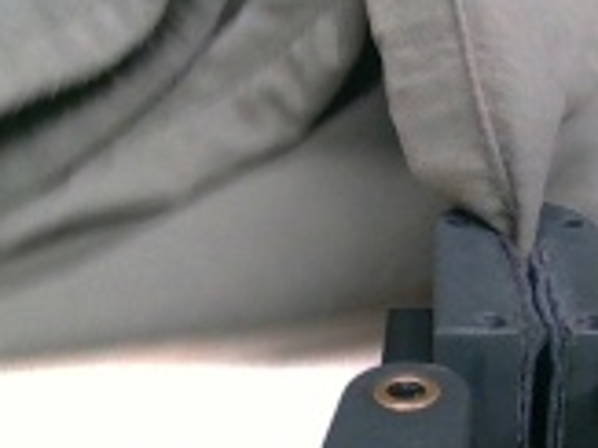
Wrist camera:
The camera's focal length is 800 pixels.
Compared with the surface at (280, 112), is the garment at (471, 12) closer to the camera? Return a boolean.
true

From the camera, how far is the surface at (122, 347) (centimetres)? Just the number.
15.0

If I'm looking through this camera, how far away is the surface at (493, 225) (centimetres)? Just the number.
10.8

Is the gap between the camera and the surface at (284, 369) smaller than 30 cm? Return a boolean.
true

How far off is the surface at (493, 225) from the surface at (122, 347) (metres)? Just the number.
0.075

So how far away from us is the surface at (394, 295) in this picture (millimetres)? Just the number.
153

